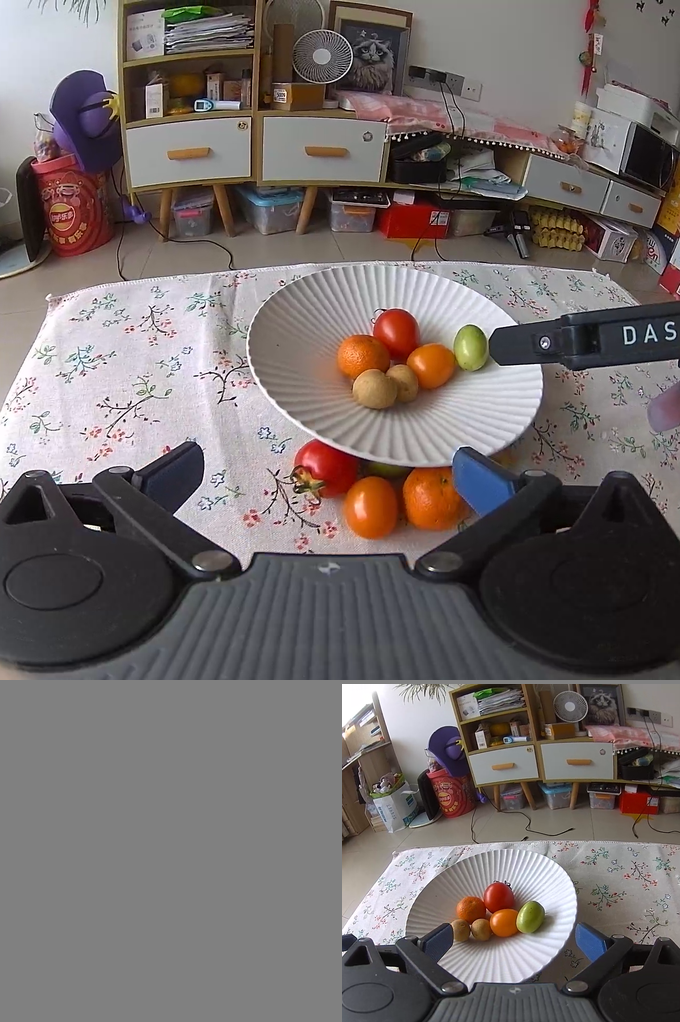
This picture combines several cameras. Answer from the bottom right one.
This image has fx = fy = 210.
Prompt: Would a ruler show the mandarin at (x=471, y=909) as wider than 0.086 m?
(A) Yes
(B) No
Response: B

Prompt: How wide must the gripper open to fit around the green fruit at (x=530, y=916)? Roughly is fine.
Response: 0.03 m

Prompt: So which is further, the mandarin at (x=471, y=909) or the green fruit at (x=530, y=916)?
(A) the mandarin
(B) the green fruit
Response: A

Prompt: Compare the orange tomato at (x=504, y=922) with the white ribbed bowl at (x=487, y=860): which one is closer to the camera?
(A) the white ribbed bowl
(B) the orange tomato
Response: B

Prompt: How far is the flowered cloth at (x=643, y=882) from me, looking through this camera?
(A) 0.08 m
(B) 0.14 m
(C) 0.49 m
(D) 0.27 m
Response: D

